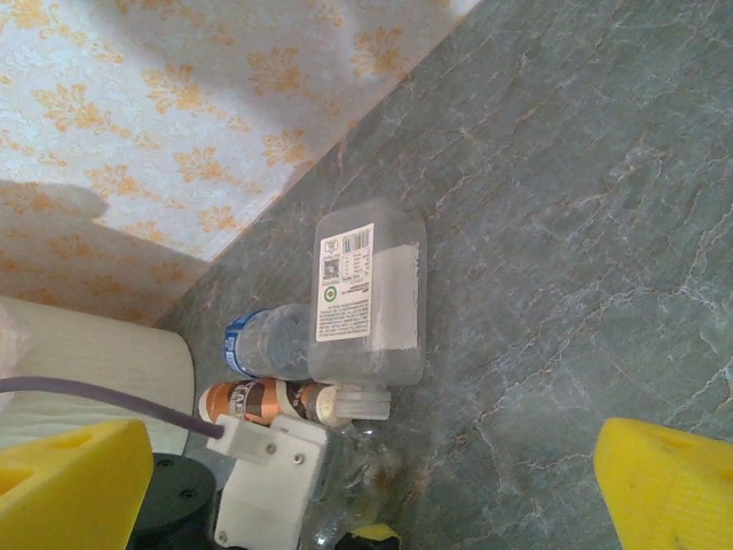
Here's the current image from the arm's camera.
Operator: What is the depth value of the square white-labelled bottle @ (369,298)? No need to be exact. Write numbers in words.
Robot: thirteen inches
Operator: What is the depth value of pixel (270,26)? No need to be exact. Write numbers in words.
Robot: fifteen inches
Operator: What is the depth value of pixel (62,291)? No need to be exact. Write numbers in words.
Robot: twenty-five inches
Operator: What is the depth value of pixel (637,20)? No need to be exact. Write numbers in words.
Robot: eleven inches
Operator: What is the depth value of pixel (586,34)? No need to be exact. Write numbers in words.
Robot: twelve inches
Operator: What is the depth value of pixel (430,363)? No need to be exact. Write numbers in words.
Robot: thirteen inches
